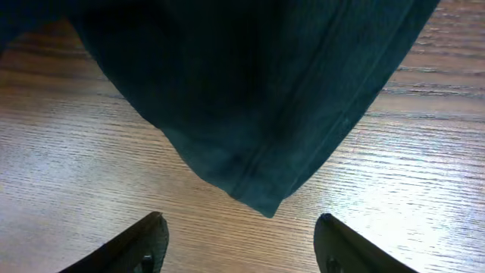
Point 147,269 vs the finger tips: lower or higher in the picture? lower
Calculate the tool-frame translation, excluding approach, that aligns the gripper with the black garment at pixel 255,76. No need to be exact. 1 cm to the right / 5 cm up
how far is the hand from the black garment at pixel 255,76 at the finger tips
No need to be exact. 6 cm
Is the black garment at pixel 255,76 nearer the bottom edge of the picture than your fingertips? no
